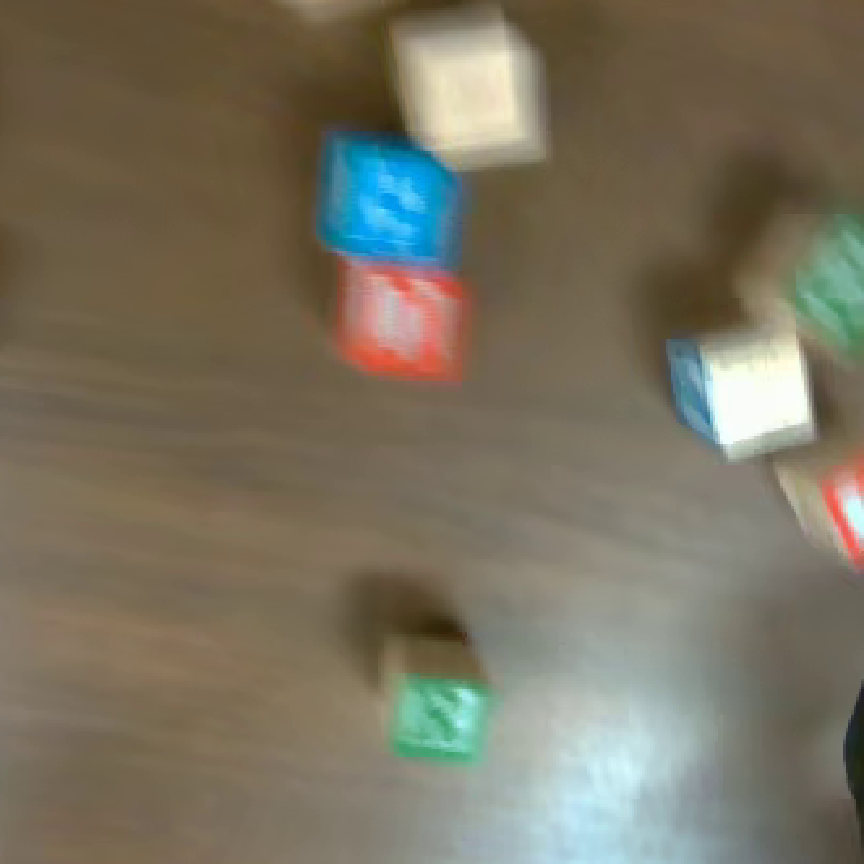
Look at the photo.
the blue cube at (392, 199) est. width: 3.9 centimeters
